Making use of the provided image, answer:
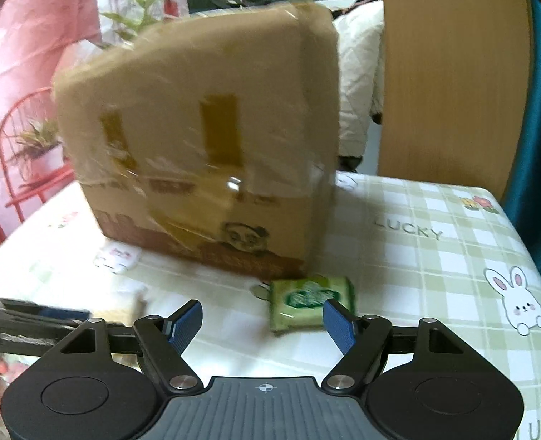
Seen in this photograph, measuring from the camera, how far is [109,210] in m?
0.284

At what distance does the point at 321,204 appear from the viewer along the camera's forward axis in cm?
25.1

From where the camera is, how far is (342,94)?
69.3cm

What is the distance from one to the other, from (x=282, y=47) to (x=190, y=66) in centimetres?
6.2

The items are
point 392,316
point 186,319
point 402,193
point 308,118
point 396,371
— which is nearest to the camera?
point 396,371

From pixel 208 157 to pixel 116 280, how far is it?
191 millimetres

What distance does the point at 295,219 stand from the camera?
0.661ft

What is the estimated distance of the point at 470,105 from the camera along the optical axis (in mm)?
379

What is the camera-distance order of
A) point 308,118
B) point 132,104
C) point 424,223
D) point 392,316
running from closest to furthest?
point 308,118, point 132,104, point 392,316, point 424,223

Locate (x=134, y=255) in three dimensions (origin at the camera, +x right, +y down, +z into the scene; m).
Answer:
(-0.169, 0.042, 0.302)

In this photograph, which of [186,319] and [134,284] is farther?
[134,284]

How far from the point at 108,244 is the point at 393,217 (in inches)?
15.17

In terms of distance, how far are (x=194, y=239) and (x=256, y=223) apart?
0.077 metres

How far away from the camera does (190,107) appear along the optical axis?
0.170 metres

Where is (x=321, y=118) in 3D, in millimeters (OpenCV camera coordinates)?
(40, -79, 196)

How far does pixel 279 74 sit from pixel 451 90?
468 mm

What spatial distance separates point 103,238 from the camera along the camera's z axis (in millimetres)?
330

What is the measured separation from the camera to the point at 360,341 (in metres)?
0.074

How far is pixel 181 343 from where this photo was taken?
90 millimetres

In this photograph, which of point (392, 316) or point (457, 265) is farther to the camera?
point (457, 265)

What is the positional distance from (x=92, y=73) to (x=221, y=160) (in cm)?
14.8

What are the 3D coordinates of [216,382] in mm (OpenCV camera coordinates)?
(-13, 38, 54)

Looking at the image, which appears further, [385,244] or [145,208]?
[385,244]
